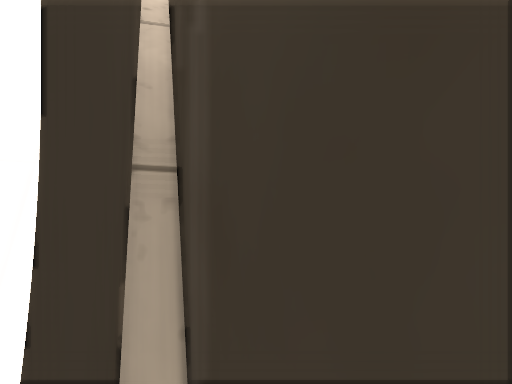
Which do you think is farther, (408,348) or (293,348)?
(293,348)

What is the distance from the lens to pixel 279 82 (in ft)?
0.507

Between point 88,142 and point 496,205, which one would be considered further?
point 496,205

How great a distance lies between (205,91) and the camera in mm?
326

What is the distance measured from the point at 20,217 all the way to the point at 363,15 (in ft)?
1.352

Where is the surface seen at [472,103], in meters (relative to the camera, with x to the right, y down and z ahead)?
(0.031, -0.013, 0.065)

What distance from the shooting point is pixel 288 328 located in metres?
0.134

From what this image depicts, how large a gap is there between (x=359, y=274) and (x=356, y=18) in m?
0.057

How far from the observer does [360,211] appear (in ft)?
0.312

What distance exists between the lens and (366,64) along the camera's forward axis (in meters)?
0.096

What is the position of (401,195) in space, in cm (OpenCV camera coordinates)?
(2.6, 0.1, 8.1)

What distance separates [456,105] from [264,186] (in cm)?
10.3

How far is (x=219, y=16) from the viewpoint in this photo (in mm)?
282

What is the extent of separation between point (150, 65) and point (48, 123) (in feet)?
2.293

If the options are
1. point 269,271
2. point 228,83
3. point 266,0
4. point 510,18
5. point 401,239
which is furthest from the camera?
point 228,83

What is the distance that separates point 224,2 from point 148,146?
0.299 metres

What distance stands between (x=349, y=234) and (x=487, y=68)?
4.7 centimetres

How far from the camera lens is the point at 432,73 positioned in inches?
2.91

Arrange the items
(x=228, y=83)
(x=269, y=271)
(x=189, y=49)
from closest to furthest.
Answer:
(x=269, y=271) → (x=228, y=83) → (x=189, y=49)

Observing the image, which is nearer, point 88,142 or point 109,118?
point 88,142

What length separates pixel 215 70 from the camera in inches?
11.29

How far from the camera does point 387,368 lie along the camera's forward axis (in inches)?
3.25

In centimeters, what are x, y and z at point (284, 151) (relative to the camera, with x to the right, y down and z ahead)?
(0.9, -1.3, 14.6)
